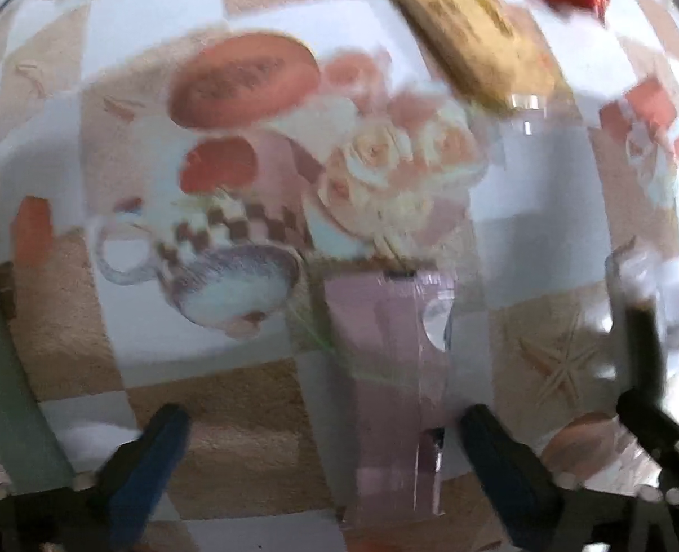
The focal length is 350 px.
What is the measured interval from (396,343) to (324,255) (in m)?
0.04

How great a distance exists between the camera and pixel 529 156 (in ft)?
0.37

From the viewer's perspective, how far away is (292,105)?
0.359 feet

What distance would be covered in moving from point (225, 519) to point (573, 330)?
0.16 m

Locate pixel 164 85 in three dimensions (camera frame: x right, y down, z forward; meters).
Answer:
(-0.065, -0.075, 0.106)

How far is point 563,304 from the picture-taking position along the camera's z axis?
117 mm

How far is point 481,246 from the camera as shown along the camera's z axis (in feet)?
0.37

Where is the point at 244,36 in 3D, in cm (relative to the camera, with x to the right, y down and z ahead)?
(-3.5, -9.4, 10.7)

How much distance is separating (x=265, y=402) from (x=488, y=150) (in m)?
0.12

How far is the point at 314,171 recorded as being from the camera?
110 millimetres

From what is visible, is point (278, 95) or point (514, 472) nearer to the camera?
point (514, 472)

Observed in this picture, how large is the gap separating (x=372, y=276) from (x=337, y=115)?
56 mm

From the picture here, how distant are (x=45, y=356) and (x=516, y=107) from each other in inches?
8.45

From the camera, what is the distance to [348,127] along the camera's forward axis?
0.11m

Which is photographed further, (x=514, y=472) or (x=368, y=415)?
(x=368, y=415)

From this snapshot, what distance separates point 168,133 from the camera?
10.7cm

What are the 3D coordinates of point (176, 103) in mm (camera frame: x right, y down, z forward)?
(-59, -65, 107)

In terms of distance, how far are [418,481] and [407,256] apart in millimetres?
81

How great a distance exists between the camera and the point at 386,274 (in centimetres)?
11.0

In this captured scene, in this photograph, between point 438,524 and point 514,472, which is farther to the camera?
point 438,524

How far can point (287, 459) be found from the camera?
0.11 metres
